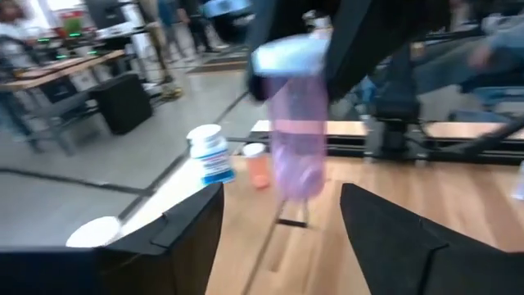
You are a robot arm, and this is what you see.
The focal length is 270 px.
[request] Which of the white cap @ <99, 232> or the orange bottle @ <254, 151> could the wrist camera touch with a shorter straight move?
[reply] the white cap
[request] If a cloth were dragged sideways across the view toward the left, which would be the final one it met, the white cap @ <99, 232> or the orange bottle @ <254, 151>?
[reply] the white cap
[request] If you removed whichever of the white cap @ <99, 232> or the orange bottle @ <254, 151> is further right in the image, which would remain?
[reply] the white cap
